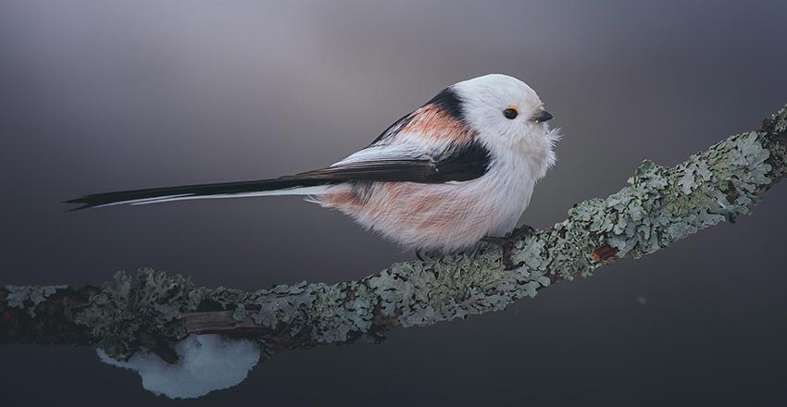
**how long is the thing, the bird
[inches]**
5.5 inches

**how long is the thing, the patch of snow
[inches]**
1.8 inches

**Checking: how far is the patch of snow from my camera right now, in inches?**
9.8 inches

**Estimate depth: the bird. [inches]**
9.6 inches

